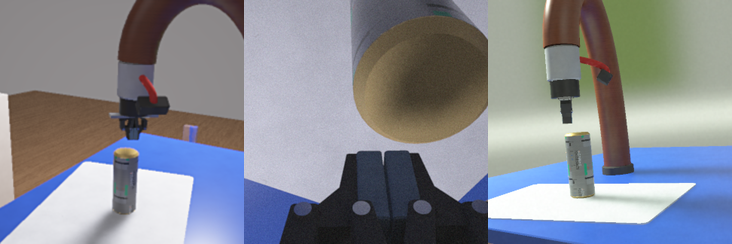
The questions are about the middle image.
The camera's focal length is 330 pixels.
* **viewer distance to the can at pixel x=419, y=69:** 0.112 metres
* **range to the spot at pixel x=425, y=164:** 0.323 metres
* **the spot at pixel x=425, y=164 / the spot at pixel x=334, y=14 distance:** 0.170 metres
* **measured depth of the spot at pixel x=428, y=144:** 0.308 metres
* **the can at pixel x=419, y=69–the spot at pixel x=448, y=9 distance:** 0.025 metres
* **real distance the spot at pixel x=428, y=144 to the spot at pixel x=360, y=11:** 0.185 metres
* **farther from lens, the spot at pixel x=334, y=14 or the spot at pixel x=475, y=134:** the spot at pixel x=475, y=134
* **sensor-to-spot at pixel x=277, y=208 distance:** 0.356 metres
